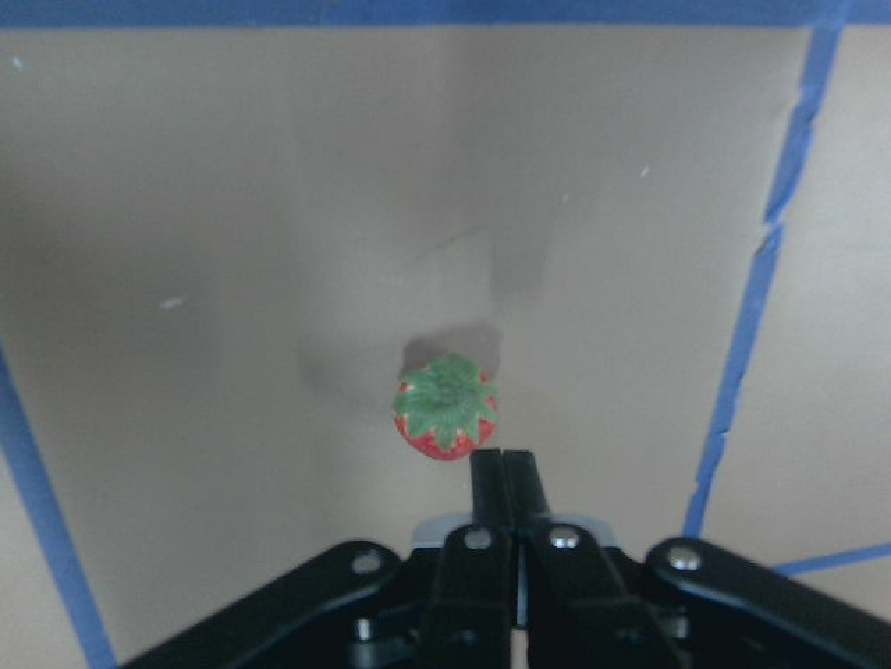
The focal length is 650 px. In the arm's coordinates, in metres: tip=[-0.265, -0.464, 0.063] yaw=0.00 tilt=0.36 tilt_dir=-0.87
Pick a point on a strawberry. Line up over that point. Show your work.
Strawberry: pixel (446, 410)
Spot straight below the gripper: (456, 381)
Error right in the image ≈ -0.005 m
Error up in the image ≈ -0.007 m
Image right, in the arm's axes = (cos(yaw), sin(yaw)) = (cos(0.00), sin(0.00)) = (1.000, 0.000)
Image up, in the arm's axes = (-sin(yaw), cos(yaw)) = (0.000, 1.000)
Move = error right × image right + error up × image up = -0.005 × (1.000, 0.000) + (-0.007) × (0.000, 1.000) = (-0.005, -0.007) m
New position = tip + move = (-0.265, -0.464) + (-0.005, -0.007) = (-0.270, -0.471) m
Length of the move = √((-0.005)² + (-0.007)²) = 0.009 m
Lined up before moving (within 0.02 m)? 0.009 < 0.02, so yes
